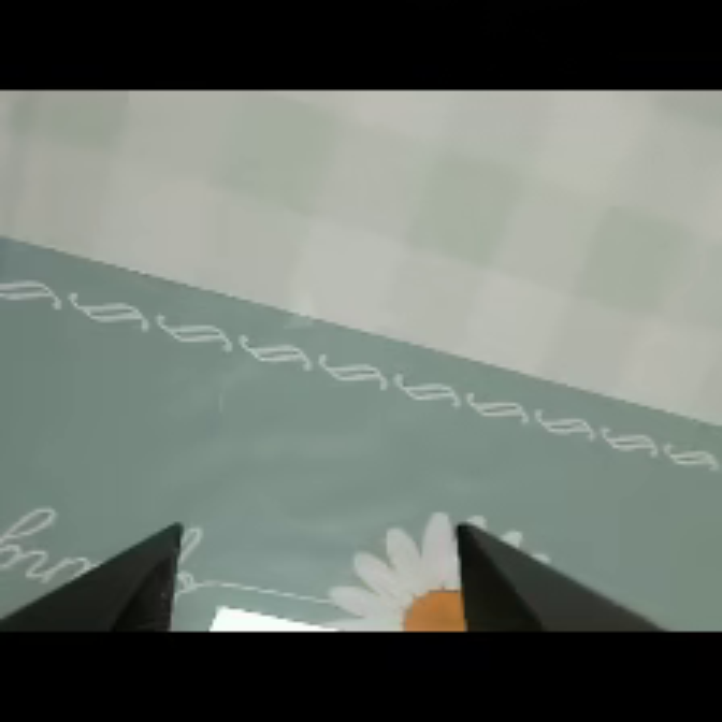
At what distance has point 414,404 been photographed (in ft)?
1.111

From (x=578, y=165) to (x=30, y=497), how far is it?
276 millimetres

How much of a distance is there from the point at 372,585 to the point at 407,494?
52 millimetres

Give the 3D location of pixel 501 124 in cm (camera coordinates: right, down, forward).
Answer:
(7.6, -11.3, 30.0)

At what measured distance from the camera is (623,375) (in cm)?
34.9

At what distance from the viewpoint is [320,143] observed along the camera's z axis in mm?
295

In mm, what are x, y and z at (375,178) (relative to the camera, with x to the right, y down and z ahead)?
(25, -91, 302)

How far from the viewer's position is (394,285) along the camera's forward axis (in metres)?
0.319

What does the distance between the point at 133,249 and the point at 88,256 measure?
1.8 cm

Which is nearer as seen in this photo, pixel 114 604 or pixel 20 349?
pixel 114 604

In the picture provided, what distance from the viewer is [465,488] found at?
35.7 cm

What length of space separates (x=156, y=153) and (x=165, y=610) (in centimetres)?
18.5

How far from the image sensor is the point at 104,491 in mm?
332

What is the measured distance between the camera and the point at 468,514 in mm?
363

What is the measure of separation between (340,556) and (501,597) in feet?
0.658

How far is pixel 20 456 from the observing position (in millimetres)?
322

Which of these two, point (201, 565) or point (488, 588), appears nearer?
point (488, 588)

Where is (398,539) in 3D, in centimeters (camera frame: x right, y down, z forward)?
(4.2, 6.8, 36.2)

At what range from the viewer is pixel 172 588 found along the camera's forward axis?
18.5 cm

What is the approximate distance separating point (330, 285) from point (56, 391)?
12.5 centimetres
